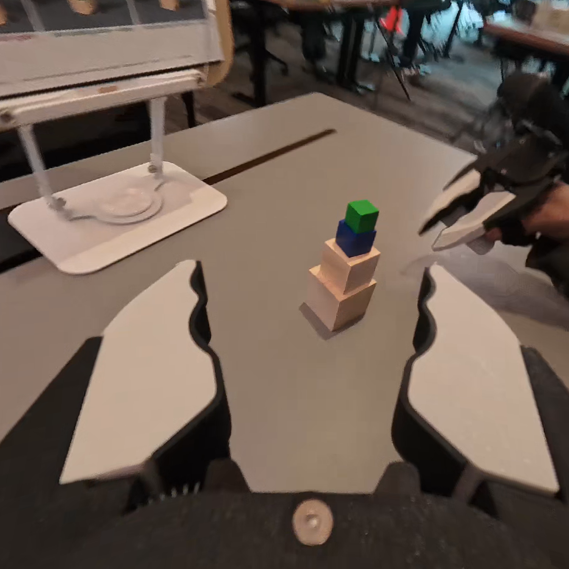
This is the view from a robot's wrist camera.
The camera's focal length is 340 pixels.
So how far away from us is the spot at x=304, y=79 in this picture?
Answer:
The spot at x=304, y=79 lies at roughly 3.225 m from the camera.
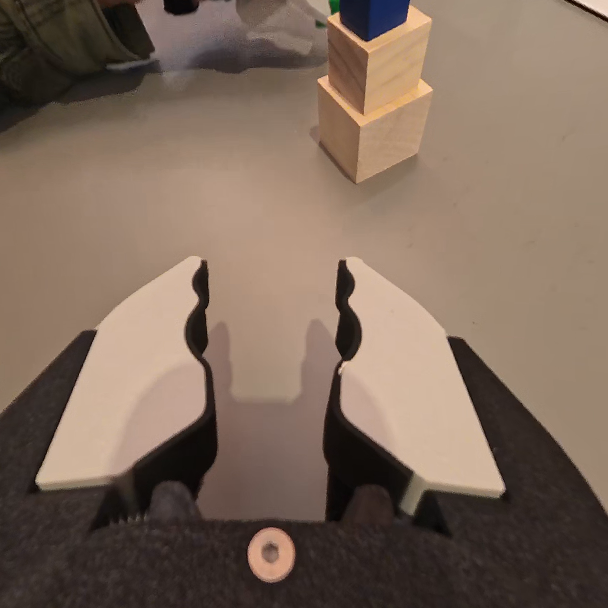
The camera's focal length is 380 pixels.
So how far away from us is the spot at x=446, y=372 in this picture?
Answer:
The spot at x=446, y=372 lies at roughly 0.086 m from the camera.
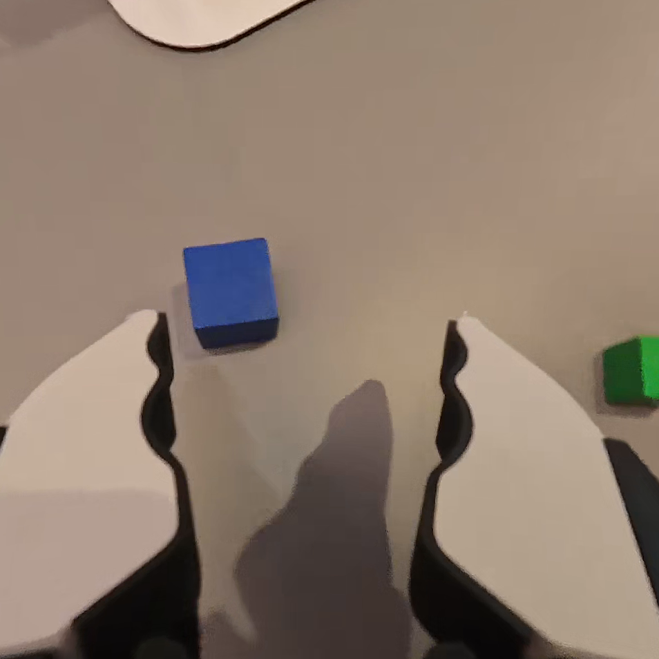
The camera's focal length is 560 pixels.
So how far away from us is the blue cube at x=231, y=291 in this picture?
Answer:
The blue cube at x=231, y=291 lies at roughly 0.161 m from the camera.
